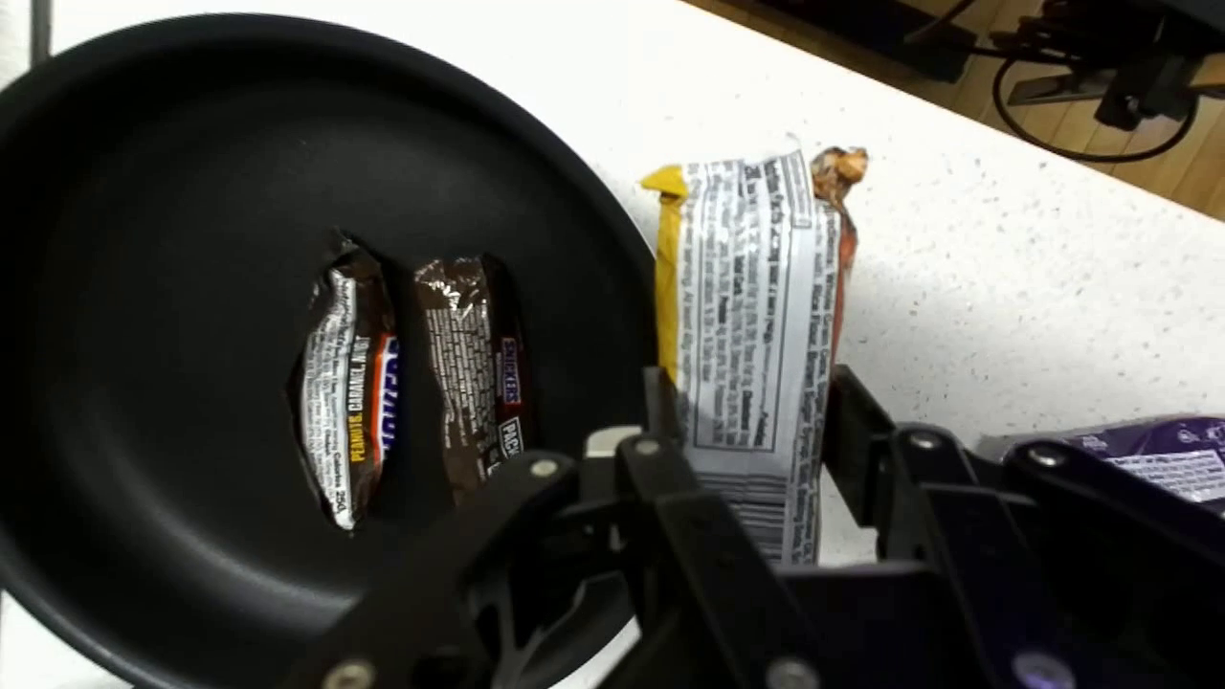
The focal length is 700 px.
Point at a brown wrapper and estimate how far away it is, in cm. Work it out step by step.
Location: (465, 290)
Endpoints: (438, 383), (528, 368)
Size in pixels = √((528 - 438)² + (383 - 368)²) = 91 px
Physical size ≈ 3.8 cm
Depth = focal length · physical size / size in pixels = 700 · 3.8 / 91 = 29.2 cm
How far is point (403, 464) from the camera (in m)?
0.314
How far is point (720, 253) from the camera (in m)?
0.146
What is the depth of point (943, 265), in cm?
29.4
